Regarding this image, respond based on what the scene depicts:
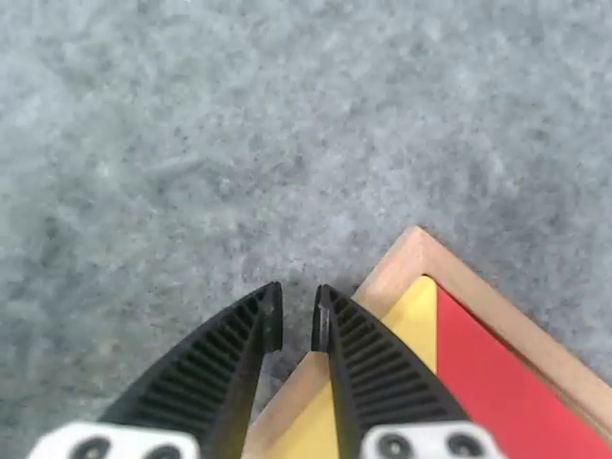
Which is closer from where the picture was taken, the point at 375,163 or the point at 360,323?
the point at 360,323

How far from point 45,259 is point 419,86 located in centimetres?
12.7

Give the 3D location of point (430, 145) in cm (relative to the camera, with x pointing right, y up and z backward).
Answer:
(4.3, 2.6, -14.2)

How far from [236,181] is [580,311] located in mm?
123

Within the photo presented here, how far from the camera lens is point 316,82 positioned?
5.46 inches

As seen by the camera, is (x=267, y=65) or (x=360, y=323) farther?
(x=267, y=65)

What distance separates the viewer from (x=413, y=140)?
14.2 cm

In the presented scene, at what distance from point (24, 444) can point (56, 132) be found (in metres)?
0.09

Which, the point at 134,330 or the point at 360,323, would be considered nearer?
the point at 360,323

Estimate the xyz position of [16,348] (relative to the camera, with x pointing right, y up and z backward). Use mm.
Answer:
(-83, -36, -127)

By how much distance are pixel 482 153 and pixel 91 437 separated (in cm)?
13.3

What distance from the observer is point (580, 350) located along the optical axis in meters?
0.15

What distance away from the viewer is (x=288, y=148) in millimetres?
138

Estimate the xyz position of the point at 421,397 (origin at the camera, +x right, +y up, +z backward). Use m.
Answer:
(0.023, -0.033, -0.084)

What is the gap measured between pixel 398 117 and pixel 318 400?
92 mm

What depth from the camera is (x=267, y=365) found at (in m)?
0.14

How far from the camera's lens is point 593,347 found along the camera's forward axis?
0.15 m

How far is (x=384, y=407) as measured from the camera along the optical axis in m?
0.08

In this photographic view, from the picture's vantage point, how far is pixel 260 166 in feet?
0.45

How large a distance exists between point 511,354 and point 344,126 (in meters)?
0.09

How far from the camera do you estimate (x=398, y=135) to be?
141mm
